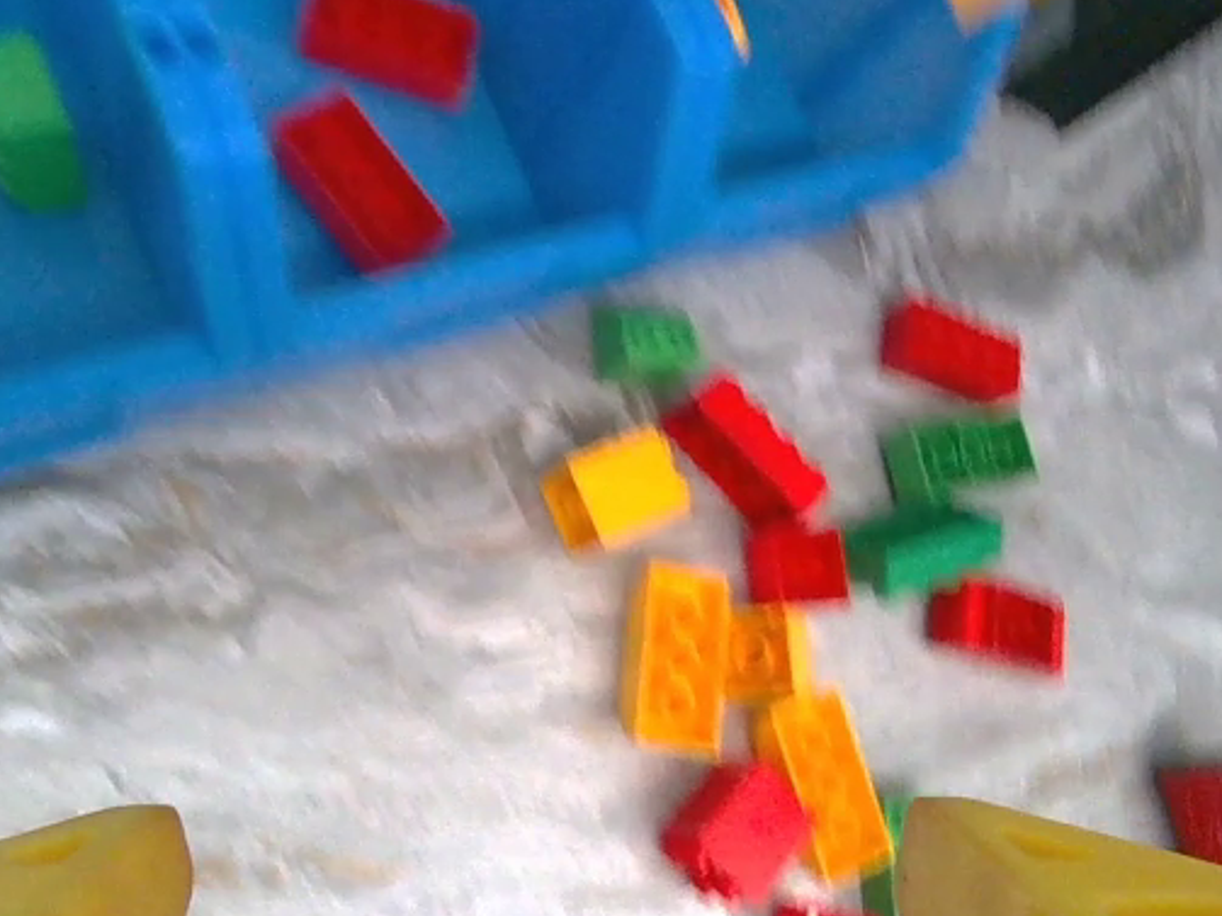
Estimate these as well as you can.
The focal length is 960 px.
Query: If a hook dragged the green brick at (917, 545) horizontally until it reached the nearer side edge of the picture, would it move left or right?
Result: Right
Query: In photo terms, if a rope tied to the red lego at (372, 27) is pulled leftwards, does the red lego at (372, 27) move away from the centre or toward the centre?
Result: Away from the centre
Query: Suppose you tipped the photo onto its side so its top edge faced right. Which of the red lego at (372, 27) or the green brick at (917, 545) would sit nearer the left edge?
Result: The green brick
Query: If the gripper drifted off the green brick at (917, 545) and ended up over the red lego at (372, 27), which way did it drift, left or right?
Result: Left
